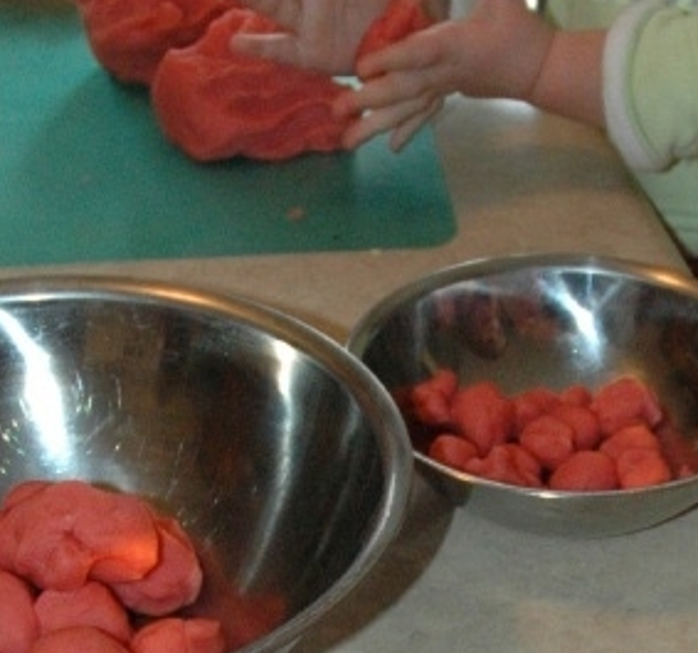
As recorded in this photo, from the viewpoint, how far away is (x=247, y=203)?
3.38 feet

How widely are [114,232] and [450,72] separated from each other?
9.6 inches

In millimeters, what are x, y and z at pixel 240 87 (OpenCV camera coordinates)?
(-69, -153, 1060)

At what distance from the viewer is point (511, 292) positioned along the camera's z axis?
2.80 ft

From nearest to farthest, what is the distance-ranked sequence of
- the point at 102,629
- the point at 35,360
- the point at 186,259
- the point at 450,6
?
the point at 102,629 → the point at 35,360 → the point at 186,259 → the point at 450,6

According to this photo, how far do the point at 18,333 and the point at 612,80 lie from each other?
469 millimetres

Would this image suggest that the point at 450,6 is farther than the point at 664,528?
Yes

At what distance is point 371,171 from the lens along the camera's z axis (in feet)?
3.52

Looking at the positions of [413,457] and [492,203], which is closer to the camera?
[413,457]

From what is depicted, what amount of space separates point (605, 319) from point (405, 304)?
0.36ft

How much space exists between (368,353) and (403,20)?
363mm

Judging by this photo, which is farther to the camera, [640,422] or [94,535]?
[640,422]

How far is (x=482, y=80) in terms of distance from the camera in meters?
1.09

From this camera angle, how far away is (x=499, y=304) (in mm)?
851

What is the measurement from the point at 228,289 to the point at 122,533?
298 mm

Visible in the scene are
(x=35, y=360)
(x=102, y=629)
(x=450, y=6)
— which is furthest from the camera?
(x=450, y=6)

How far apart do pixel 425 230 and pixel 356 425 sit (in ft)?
1.06

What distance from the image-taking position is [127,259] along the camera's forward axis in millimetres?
971

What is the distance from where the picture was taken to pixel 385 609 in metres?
0.70

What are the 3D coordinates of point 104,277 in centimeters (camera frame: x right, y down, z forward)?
(-11, -2, 78)

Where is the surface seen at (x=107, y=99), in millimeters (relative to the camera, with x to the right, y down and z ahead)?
(-168, -157, 1159)

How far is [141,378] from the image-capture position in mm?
774

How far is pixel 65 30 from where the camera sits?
49.5 inches
